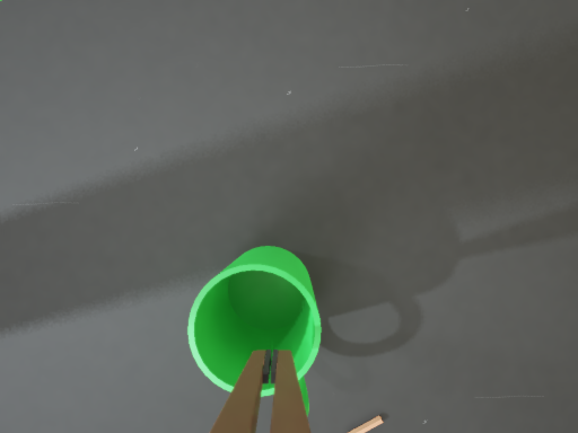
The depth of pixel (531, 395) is 0.246 m.
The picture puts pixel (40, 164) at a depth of 0.249 m.
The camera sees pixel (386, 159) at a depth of 0.246 m.
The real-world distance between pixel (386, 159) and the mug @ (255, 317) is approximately 0.158 m.
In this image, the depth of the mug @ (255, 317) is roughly 0.244 m.
